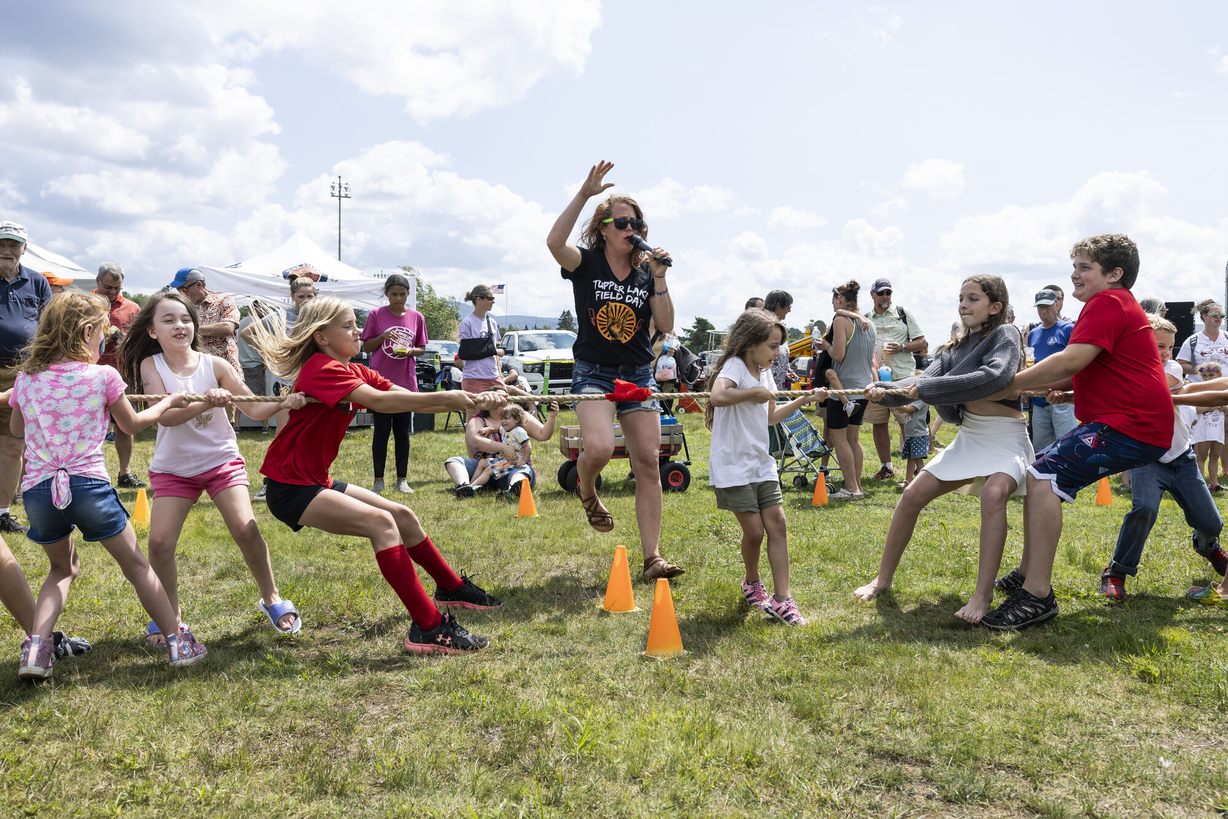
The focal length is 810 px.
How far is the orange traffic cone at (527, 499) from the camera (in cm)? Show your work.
Endpoints: (524, 477), (524, 517)
True span ~ 36.3 cm
Span in the image = 517 - 477 = 40 px
Distance = focal length * true span / span in the image = 810 * 36.3 / 40 = 735.1 cm
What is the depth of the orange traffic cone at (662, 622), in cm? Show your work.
Endpoints: (657, 579), (672, 655)
True span ~ 37.5 cm
Span in the image = sqrt((672 - 657)**2 + (655 - 579)**2) = 77 px
Distance = focal length * true span / span in the image = 810 * 37.5 / 77 = 394.5 cm
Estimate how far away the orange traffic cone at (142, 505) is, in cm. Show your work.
Endpoints: (145, 489), (139, 527)
True span ~ 33.3 cm
Span in the image = sqrt((145 - 139)**2 + (527 - 489)**2) = 38 px
Distance = focal length * true span / span in the image = 810 * 33.3 / 38 = 709.8 cm
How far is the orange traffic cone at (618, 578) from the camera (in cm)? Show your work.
Endpoints: (618, 545), (632, 610)
True span ~ 38.2 cm
Span in the image = sqrt((632 - 618)**2 + (610 - 545)**2) = 66 px
Distance = focal length * true span / span in the image = 810 * 38.2 / 66 = 468.8 cm
